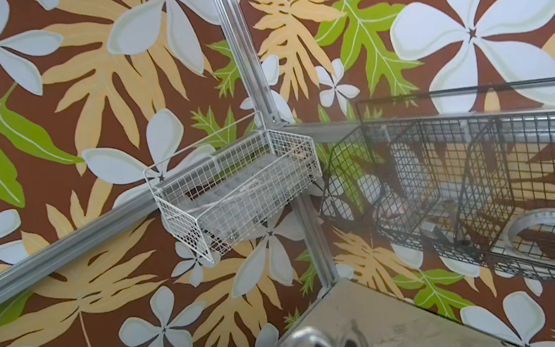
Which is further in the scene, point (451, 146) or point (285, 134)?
point (285, 134)

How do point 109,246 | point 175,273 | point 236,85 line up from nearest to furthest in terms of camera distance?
point 109,246 < point 175,273 < point 236,85

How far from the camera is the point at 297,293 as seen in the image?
2.980 feet

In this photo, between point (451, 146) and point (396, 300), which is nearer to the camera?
point (451, 146)

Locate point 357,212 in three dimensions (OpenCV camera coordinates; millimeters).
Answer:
(177, 78, 751)

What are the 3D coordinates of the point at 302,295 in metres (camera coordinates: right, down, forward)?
(0.072, 0.290, 0.921)

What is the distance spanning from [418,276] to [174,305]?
0.484 metres

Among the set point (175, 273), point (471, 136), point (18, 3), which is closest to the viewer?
point (471, 136)

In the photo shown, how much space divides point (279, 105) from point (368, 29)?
0.303 m

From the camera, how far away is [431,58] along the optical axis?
0.453 meters

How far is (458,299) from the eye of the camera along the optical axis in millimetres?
637

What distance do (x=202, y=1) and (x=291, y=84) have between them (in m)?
0.230

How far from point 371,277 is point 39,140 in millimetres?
684

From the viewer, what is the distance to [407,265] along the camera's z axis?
2.317ft

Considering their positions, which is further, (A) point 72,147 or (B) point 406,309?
(B) point 406,309

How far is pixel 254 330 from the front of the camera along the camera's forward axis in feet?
2.755

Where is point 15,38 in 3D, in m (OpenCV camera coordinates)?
(-0.367, -0.181, 0.564)

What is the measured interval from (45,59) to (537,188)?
0.727m

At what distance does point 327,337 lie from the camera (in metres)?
0.760

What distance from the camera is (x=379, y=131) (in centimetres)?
54.1

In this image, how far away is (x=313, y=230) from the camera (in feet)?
2.930

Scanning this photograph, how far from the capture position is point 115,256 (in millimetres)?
659

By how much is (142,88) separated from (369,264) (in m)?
0.581
